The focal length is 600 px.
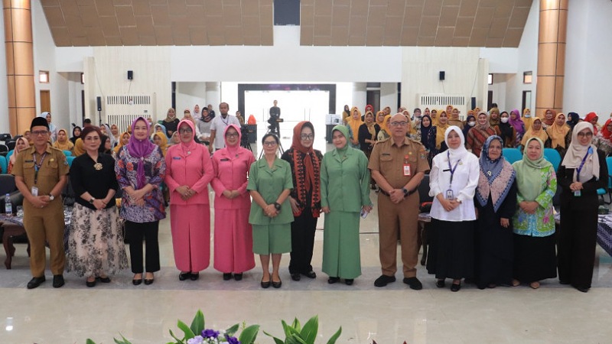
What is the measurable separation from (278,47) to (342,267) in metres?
10.6

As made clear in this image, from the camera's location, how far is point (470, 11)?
14617mm

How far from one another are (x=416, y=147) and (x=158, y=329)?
8.61ft

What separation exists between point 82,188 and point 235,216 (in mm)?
1331

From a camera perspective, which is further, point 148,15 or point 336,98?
point 336,98

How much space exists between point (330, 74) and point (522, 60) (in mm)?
4858

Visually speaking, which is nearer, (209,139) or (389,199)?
(389,199)

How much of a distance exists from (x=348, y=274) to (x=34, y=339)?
8.37ft

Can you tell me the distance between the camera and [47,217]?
524cm

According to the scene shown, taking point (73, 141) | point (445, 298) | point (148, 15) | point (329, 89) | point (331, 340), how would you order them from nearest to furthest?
point (331, 340), point (445, 298), point (73, 141), point (148, 15), point (329, 89)

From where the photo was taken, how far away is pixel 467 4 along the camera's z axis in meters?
14.5

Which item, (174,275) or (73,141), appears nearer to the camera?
(174,275)

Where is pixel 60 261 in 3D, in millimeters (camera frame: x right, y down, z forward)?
(-2183, 793, 5344)

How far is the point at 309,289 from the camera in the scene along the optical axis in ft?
17.3

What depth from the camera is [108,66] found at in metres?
15.2

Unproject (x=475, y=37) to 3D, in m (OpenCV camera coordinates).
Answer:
(4.27, -3.40, 15.11)

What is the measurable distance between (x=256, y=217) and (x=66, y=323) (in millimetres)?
1731

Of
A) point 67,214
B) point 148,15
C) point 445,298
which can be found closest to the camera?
point 445,298

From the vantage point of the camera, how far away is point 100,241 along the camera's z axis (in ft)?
17.3

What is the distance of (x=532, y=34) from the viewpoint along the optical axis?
48.0 ft

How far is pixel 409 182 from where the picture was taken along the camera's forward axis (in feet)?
17.0

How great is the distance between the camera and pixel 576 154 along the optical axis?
524 cm

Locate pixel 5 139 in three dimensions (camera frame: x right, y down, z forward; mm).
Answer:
(-6100, -661, 12195)
